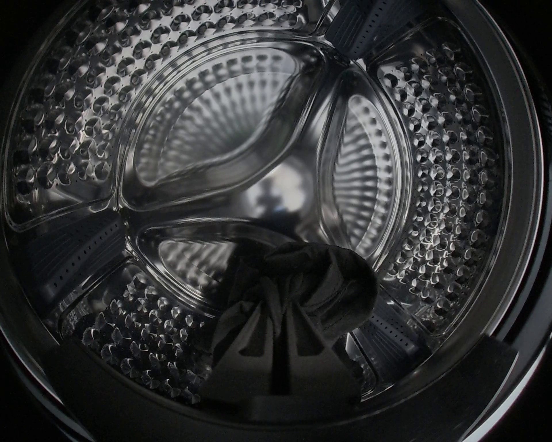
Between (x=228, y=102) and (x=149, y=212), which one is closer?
(x=228, y=102)

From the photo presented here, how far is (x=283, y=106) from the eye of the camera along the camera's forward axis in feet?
0.52

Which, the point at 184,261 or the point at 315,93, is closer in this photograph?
the point at 315,93

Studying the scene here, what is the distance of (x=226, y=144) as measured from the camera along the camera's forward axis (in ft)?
0.51

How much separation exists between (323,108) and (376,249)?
268 mm

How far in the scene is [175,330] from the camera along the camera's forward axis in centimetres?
16.3

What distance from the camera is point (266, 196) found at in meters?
0.17

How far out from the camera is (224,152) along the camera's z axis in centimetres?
15.9

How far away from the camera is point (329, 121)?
166mm

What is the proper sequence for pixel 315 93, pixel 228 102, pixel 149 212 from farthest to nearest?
pixel 149 212 > pixel 315 93 > pixel 228 102

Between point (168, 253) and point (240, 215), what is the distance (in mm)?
146

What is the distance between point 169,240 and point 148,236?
0.124 ft

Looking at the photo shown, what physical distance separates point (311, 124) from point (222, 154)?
112mm

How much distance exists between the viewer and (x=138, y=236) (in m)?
0.18

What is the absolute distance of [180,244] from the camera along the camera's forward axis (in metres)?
0.21

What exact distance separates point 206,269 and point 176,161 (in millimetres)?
161

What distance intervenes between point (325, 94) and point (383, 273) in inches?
12.78

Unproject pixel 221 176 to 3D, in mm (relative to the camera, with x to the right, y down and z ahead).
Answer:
(-64, -52, 166)

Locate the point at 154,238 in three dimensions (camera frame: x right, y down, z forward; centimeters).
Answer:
(-18.9, 2.8, 19.4)

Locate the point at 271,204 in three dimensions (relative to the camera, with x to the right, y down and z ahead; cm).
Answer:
(-0.5, -1.9, 17.3)

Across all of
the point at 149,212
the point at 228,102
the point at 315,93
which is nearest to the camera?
the point at 228,102

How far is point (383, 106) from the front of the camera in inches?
7.09

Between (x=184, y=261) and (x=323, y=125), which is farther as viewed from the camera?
(x=184, y=261)
